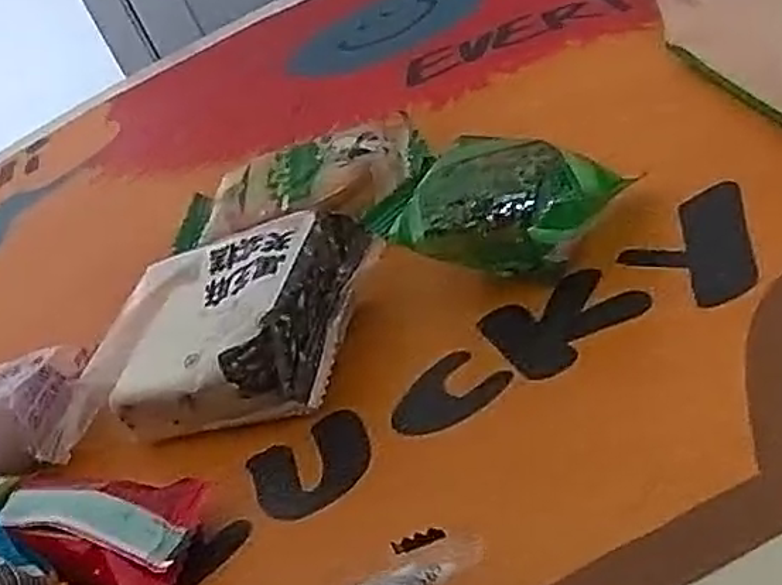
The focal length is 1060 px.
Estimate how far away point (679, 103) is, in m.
0.296
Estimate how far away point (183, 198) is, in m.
0.387
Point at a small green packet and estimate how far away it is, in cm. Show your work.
Location: (504, 208)
Endpoints: (474, 269), (521, 140)
Apparent size = sqrt((521 - 474)**2 + (269 - 140)**2) = 137 px
Real size ~ 3.3 cm
Distance = focal length * real size / apparent size = 1060 * 3.3 / 137 = 25.5 cm
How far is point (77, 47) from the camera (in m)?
1.780
